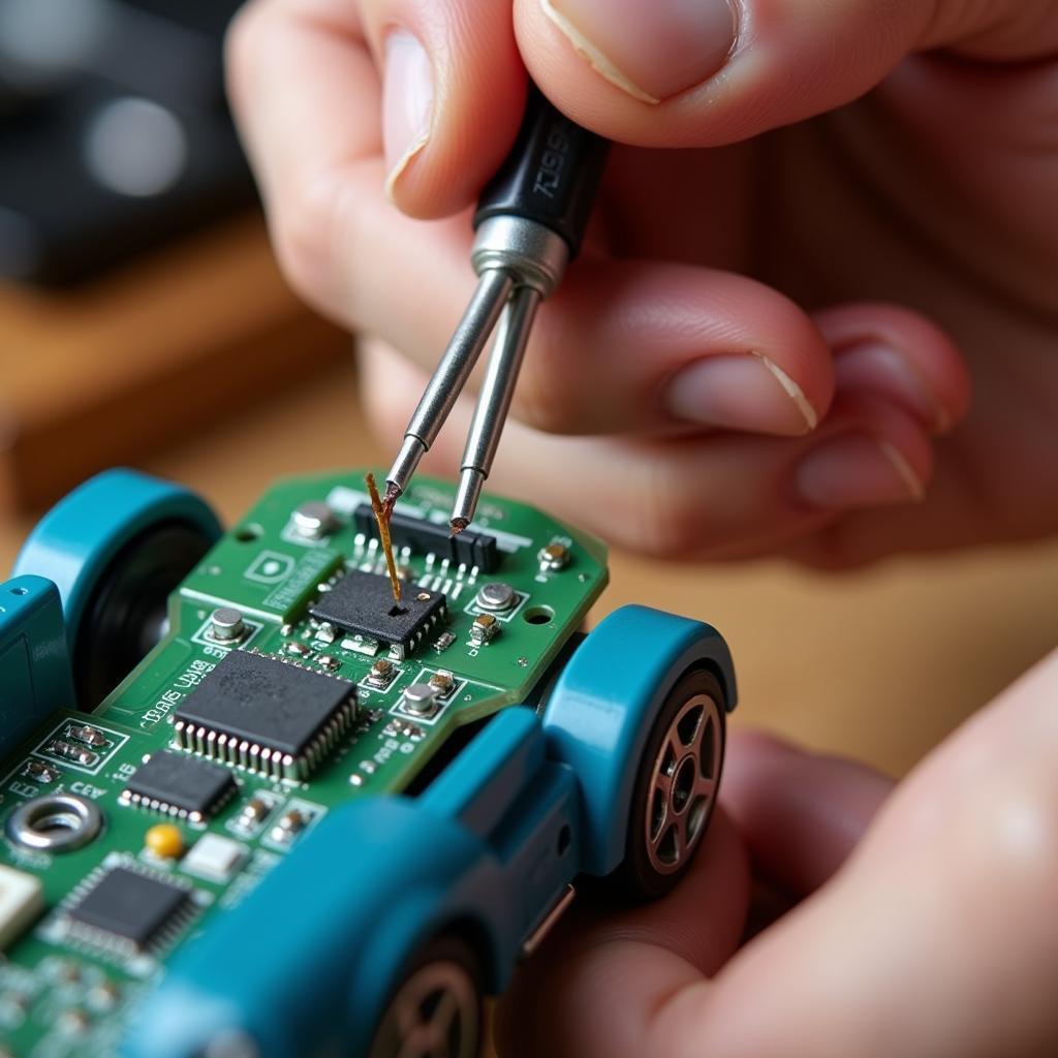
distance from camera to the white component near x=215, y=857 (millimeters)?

176mm.

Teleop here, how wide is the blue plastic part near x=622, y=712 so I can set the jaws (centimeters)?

1.5cm.

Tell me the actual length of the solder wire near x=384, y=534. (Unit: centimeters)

1.2cm.

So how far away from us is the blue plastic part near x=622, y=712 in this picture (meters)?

0.182m.

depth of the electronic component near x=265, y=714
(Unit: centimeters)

18.5cm.

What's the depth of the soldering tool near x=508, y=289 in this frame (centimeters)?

20.8cm.

